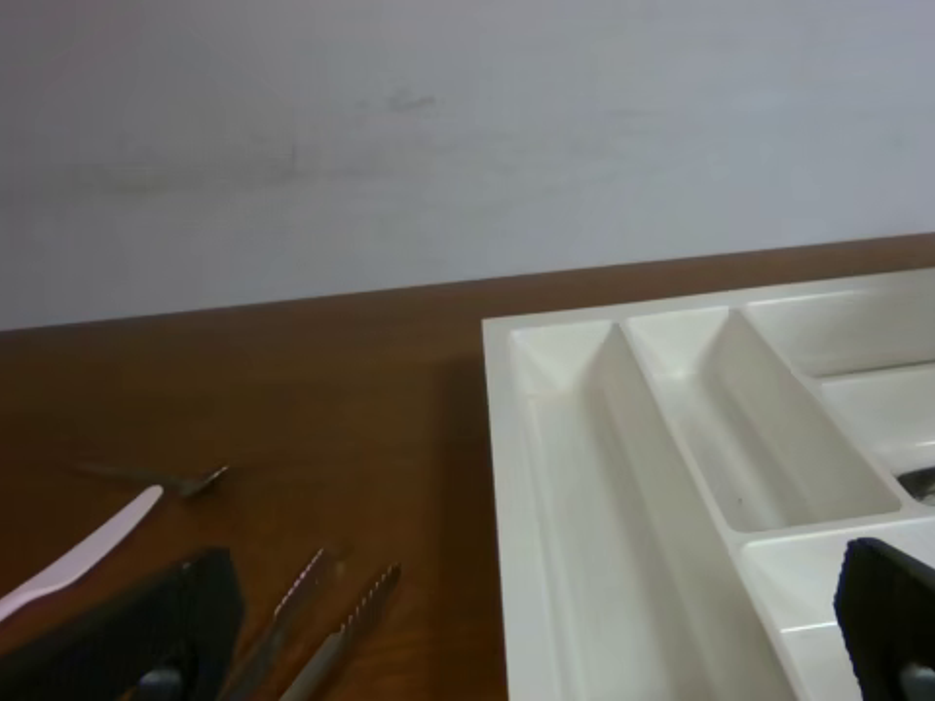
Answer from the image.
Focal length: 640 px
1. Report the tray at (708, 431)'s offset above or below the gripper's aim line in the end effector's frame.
14.6 cm down.
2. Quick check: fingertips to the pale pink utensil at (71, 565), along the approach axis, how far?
Approximately 17.6 cm.
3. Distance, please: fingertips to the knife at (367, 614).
Approximately 23.2 cm.
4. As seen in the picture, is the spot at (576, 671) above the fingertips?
No.
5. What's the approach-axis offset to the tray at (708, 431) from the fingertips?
Approximately 26.3 cm.
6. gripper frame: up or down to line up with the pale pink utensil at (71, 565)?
Down.
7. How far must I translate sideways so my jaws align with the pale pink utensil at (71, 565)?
25.0 cm left.
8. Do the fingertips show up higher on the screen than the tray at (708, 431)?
No.
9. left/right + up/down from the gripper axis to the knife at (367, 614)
8.2 cm left, 16.6 cm down.
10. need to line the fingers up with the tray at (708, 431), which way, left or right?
Right.
